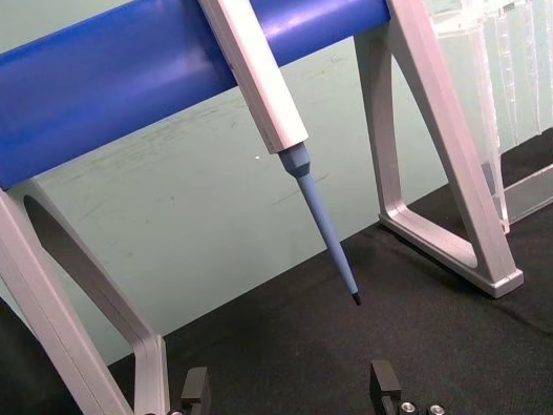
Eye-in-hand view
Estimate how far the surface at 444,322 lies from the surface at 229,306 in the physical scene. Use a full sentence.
The vector from the surface at 229,306 to the surface at 444,322 has a length of 20.7cm.
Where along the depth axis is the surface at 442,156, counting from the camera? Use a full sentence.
The estimated depth of the surface at 442,156 from the camera is 28.7cm.
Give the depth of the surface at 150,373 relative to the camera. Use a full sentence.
The distance from the camera to the surface at 150,373 is 34.6cm.
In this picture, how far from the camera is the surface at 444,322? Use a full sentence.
In this image, the depth of the surface at 444,322 is roughly 29.6cm.
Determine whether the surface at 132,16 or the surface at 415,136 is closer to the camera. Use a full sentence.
Between the surface at 132,16 and the surface at 415,136, the one closer to the camera is the surface at 132,16.
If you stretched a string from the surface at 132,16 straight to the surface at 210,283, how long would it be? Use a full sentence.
The surface at 210,283 lies at a distance from the surface at 132,16 of about 52.7cm.
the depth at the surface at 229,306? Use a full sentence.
The depth of the surface at 229,306 is 41.5cm.
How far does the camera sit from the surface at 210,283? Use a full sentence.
The surface at 210,283 lies at roughly 71.1cm from the camera.
